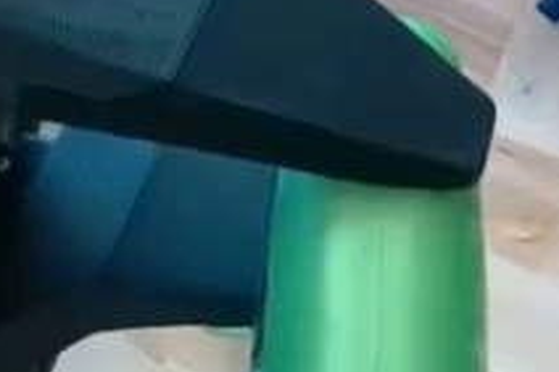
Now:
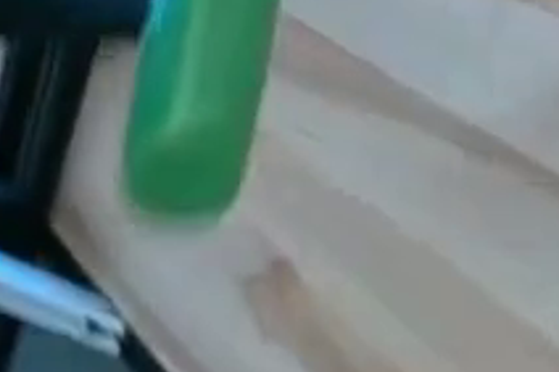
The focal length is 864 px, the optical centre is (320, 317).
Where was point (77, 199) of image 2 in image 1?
hidden
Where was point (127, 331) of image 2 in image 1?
out of view
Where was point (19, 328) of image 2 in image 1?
out of view
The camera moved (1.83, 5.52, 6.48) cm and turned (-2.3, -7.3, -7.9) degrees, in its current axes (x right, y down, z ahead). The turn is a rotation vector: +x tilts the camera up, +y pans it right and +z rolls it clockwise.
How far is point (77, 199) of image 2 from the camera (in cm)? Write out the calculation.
Match in image 1: hidden, so can't triangulate
Depth: about 51.3 cm
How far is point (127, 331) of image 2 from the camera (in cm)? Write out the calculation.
Match in image 1: out of view, so can't triangulate
Depth: about 47.3 cm
